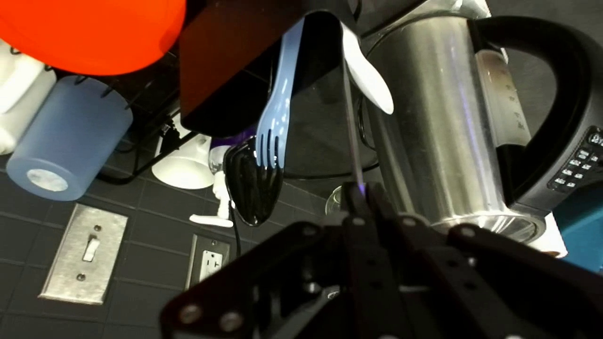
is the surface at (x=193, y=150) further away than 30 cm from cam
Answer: yes
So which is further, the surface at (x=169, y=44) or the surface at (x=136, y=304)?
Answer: the surface at (x=136, y=304)
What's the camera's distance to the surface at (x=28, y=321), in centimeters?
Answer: 35.5 cm
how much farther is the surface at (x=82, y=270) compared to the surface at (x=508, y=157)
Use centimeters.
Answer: 12.9 cm
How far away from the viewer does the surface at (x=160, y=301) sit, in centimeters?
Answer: 45.4 cm
